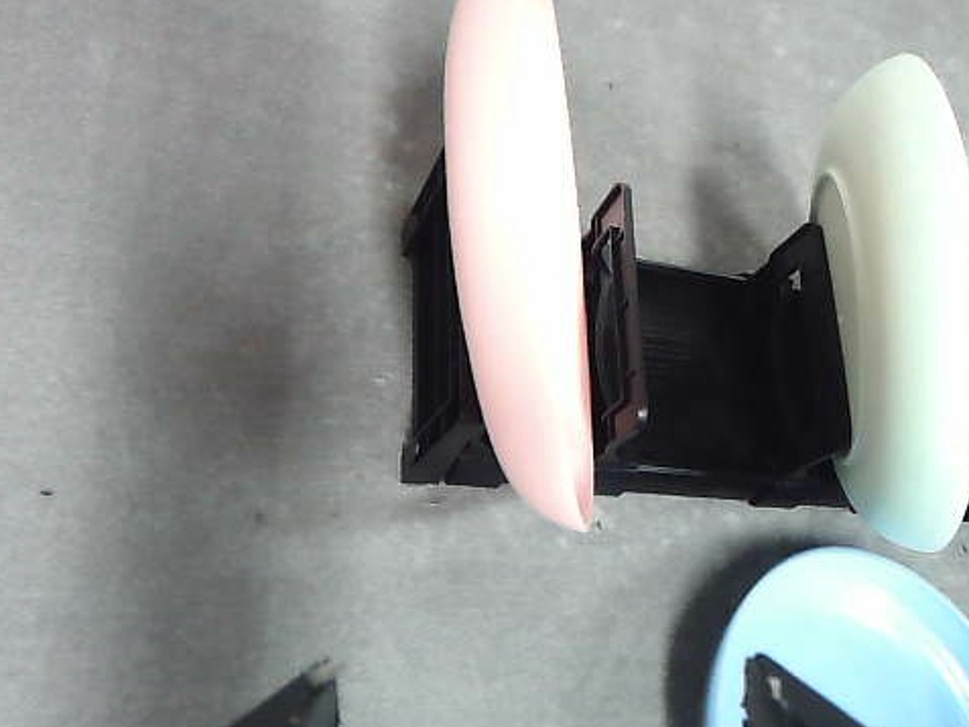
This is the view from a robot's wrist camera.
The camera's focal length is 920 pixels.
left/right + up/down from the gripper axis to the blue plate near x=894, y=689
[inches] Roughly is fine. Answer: 6 in right, 7 in down.
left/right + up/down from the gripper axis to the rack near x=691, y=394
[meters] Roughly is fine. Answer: 0.07 m right, 0.05 m down.
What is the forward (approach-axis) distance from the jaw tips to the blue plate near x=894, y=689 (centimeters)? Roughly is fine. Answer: About 26 cm.
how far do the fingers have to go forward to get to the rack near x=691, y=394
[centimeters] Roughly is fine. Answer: About 32 cm.
